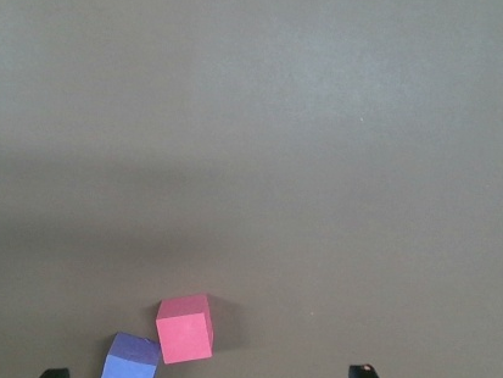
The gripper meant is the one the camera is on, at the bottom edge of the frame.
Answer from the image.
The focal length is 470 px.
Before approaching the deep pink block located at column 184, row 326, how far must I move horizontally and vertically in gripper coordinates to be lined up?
2.2 in left, then 5.3 in down.
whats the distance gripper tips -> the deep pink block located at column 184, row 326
About 16.3 in.
